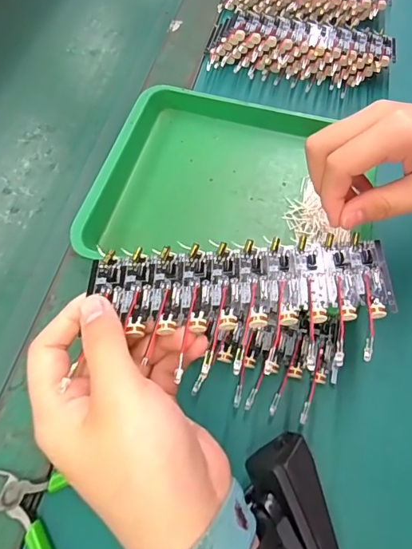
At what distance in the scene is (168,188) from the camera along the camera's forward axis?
0.37 meters

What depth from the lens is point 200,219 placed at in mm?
366

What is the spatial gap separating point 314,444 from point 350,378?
4.3cm

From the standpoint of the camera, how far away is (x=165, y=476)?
212 mm

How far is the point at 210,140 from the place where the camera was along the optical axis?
0.39 m

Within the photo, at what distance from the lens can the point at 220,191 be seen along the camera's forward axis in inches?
14.50

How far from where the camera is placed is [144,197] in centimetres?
37.4

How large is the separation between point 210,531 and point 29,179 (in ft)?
1.01

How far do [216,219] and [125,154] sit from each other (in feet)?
0.31

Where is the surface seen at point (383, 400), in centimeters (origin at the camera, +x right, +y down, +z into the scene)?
(12.0, 7.3, 31.3)

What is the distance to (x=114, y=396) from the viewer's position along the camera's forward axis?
221mm

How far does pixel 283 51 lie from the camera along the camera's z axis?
38.1 centimetres

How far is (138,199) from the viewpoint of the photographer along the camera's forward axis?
37.4 centimetres

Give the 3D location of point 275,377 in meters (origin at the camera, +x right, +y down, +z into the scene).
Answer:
(0.051, 0.058, 0.324)

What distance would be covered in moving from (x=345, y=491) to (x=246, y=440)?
6.4 centimetres

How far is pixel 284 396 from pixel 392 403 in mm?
70

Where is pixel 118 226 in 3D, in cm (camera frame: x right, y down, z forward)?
(-6.4, -4.6, 36.9)
